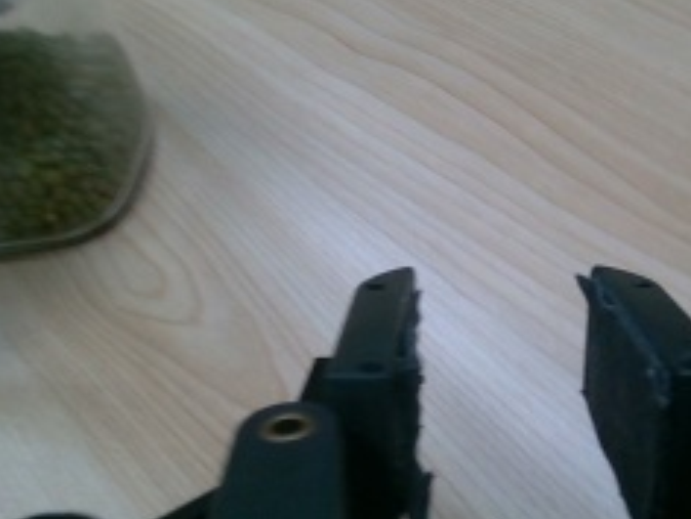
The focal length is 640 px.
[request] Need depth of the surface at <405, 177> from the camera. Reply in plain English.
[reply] It's 21.0 cm away.
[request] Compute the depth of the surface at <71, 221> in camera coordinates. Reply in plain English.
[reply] Close to 18.9 cm.
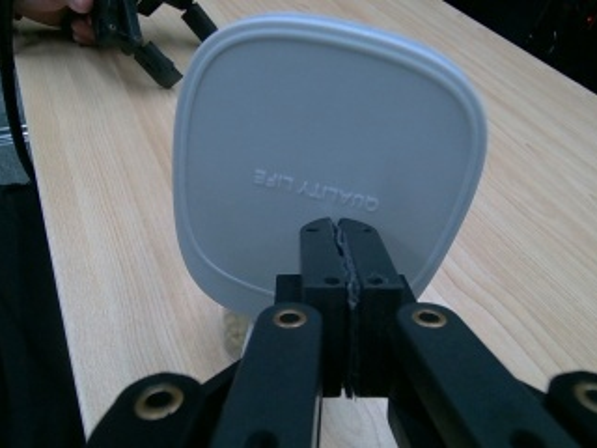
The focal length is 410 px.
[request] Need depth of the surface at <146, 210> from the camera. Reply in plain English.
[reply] It's 28.3 cm away.
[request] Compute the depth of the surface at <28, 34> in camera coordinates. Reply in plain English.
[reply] Close to 40.8 cm.
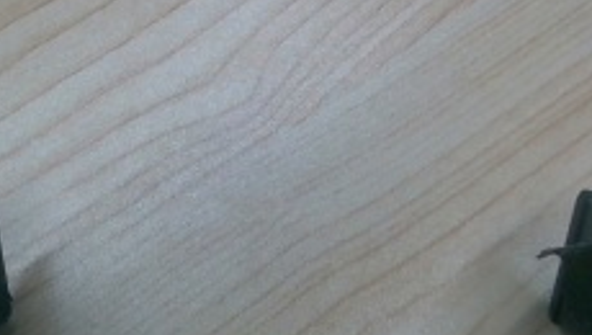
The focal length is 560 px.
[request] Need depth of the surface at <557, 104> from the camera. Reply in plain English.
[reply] It's 12.1 cm away.
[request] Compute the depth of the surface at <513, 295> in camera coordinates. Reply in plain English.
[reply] Close to 10.1 cm.
